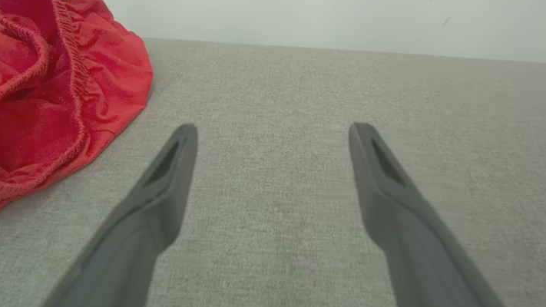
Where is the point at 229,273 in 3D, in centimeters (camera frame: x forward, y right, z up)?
(19.9, -2.2, -6.2)

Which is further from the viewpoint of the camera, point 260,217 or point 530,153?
point 530,153

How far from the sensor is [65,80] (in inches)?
10.33

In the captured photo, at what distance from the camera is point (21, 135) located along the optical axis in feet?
0.809

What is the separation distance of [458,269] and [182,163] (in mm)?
64

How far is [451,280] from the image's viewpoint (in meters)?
0.066

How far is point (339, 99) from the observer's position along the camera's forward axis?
326mm

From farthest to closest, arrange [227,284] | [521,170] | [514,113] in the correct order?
[514,113] > [521,170] > [227,284]

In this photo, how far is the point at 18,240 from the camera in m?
0.210

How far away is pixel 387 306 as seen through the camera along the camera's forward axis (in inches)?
7.43

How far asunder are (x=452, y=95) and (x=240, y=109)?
7.70 inches

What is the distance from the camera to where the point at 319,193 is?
0.783 ft

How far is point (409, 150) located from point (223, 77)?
18.2 cm

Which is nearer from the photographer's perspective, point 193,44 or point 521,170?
point 521,170

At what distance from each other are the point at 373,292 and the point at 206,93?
21.2cm

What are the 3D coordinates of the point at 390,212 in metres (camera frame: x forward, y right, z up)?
(0.082, 0.025, -0.013)

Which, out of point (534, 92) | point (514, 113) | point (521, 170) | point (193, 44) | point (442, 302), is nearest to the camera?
point (442, 302)

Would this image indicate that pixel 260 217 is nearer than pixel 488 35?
Yes

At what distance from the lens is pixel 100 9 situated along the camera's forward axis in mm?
319

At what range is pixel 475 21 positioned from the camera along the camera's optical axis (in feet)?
1.884

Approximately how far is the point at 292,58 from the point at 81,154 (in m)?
0.239

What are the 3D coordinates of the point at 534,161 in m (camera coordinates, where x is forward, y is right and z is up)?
(0.271, 0.189, -0.006)

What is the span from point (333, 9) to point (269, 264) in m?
0.475
